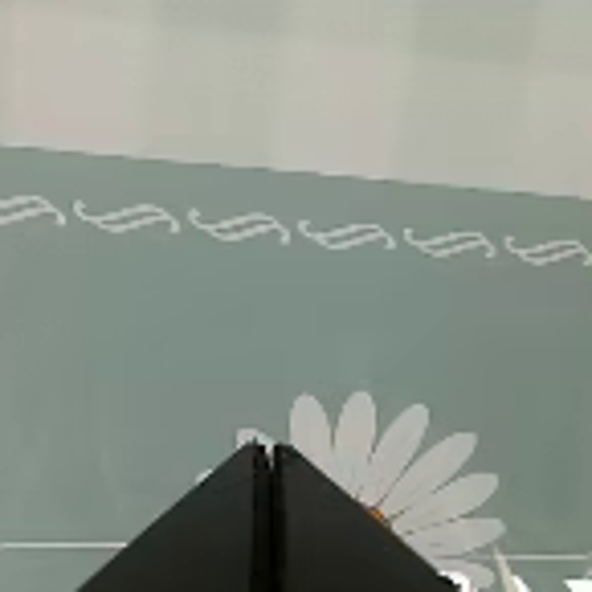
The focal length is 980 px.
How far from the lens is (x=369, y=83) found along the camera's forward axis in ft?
0.998

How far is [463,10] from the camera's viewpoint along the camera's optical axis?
303mm

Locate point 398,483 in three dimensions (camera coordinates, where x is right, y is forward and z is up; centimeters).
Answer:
(3.6, 34.4, -6.6)

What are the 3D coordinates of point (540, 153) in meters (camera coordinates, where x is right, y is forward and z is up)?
(0.079, 0.320, 0.046)

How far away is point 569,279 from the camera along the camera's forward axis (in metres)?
0.334

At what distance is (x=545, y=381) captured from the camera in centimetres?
34.3

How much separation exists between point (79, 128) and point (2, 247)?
0.143ft

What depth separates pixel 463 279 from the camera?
32.7 centimetres

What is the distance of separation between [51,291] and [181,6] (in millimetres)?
95

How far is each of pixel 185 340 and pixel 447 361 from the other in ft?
0.292

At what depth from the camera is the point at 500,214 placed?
12.73 inches

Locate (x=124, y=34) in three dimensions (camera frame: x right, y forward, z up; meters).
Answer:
(-0.050, 0.289, 0.076)

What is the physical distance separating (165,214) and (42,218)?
3.7cm

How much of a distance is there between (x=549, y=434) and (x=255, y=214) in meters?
0.133

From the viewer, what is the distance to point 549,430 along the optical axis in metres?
0.348

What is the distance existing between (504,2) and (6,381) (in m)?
0.195

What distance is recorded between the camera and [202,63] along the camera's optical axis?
29.4 centimetres

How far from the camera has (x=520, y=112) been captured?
0.315 m
